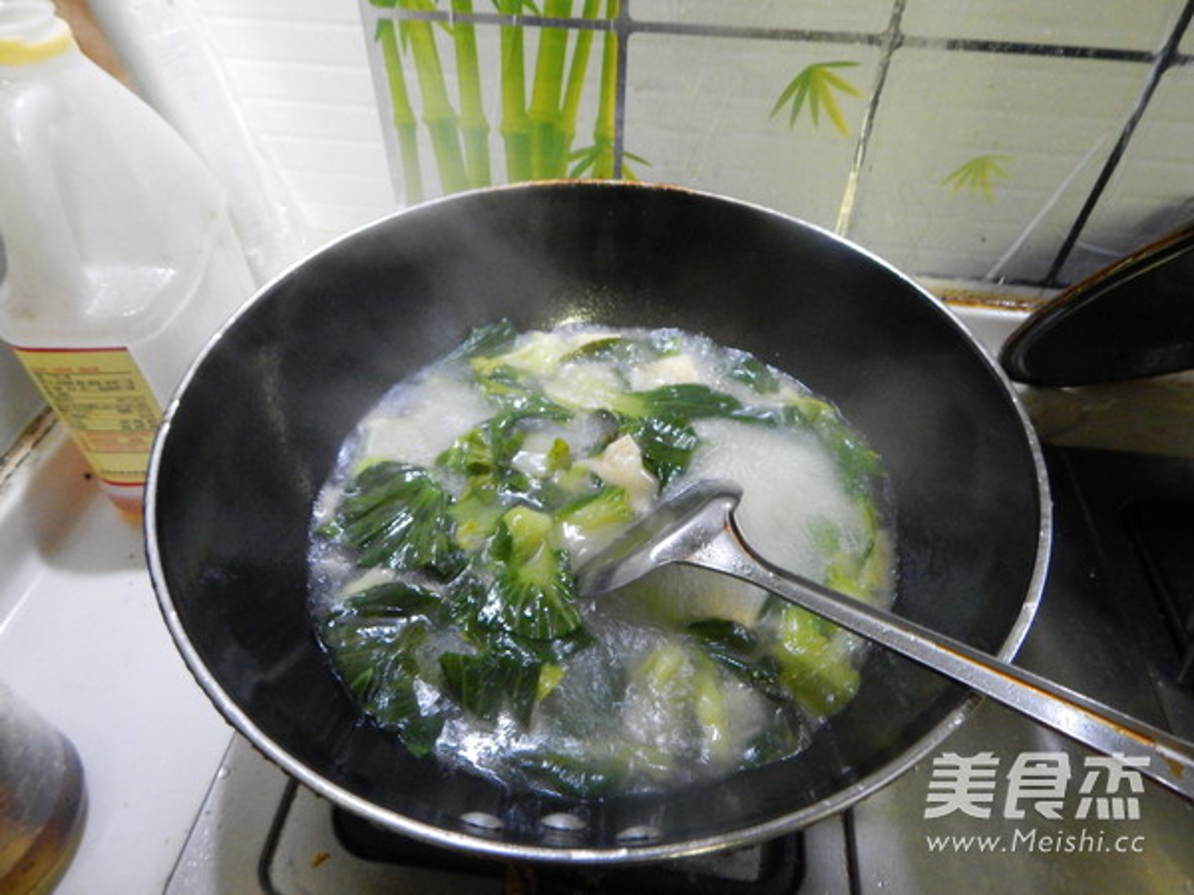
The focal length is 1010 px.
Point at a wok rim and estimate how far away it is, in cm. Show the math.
Location: (621, 850)
Endpoints: (168, 619), (1043, 571)
Apparent size = sqrt((1043 - 168)^2 + (619 - 571)^2) = 876 px
Physical size: about 26.0 cm
Distance from the camera = focal length * physical size / apparent size = 1010 * 26.0 / 876 = 30.0 cm
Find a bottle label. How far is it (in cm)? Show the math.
Location: (100, 406)
Endpoints: (54, 349), (146, 470)
Apparent size = sqrt((146 - 54)^2 + (470 - 349)^2) = 152 px
Physical size: about 6.3 cm
Distance from the camera = focal length * physical size / apparent size = 1010 * 6.3 / 152 = 41.9 cm
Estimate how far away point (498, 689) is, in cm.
38.0
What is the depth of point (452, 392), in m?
0.486
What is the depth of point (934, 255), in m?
0.516
